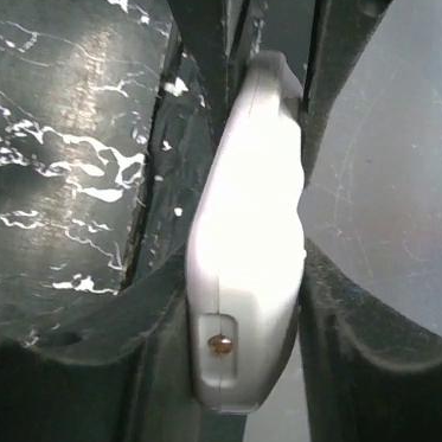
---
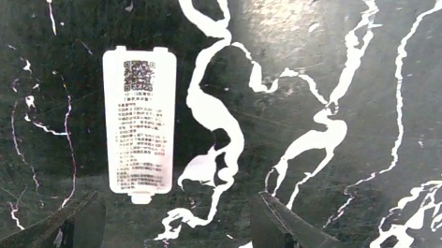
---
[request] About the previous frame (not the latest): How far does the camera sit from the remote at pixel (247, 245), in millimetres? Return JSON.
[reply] {"estimate_mm": 106}
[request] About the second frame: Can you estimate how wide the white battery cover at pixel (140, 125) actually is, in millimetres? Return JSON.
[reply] {"estimate_mm": 25}
